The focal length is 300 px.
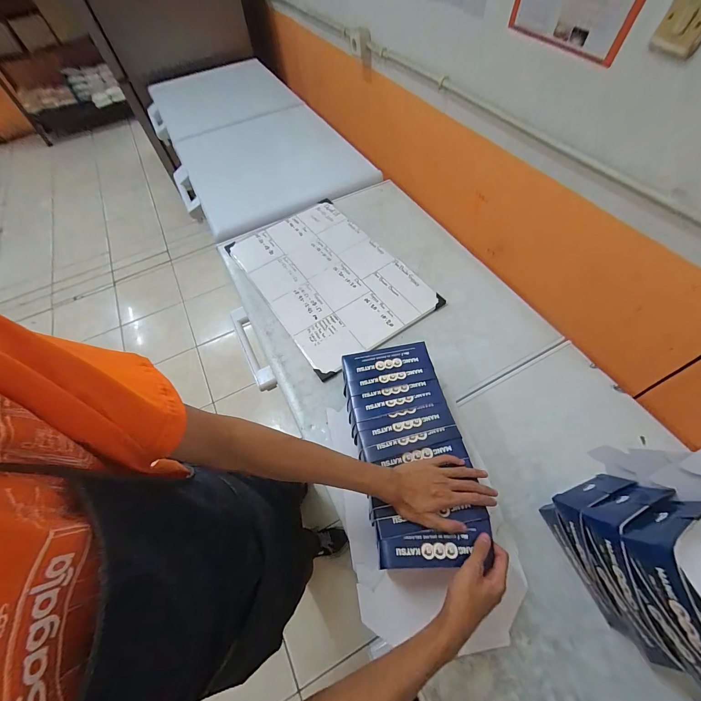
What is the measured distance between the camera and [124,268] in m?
2.002

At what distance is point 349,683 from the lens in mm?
335

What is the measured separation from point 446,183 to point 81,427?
147.9 centimetres

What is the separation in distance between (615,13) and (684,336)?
0.665 m

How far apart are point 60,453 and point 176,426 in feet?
0.278

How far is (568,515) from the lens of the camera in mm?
480

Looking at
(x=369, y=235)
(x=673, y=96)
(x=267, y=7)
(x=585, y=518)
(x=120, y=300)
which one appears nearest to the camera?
(x=585, y=518)

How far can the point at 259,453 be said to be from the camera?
1.200 ft

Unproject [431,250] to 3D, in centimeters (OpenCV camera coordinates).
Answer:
(24.4, -30.2, 91.6)

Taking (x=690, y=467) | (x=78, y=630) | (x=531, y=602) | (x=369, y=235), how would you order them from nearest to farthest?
(x=78, y=630) < (x=690, y=467) < (x=531, y=602) < (x=369, y=235)

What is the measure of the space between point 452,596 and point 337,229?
3.066 ft

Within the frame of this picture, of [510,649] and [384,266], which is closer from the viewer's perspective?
[510,649]

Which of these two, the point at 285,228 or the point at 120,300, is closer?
the point at 285,228

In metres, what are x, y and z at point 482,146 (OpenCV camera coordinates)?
(0.432, -0.664, 0.992)

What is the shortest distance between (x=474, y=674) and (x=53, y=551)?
0.588 meters

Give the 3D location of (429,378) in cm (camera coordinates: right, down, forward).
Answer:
(15.1, 5.3, 58.4)

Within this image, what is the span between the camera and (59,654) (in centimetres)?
18.6

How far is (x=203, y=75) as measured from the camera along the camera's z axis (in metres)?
1.399

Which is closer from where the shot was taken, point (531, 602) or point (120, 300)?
point (531, 602)

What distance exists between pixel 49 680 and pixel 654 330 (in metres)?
1.093

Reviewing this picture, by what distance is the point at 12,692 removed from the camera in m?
0.161

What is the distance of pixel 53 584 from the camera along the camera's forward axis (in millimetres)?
191

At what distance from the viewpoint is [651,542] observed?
36.2cm
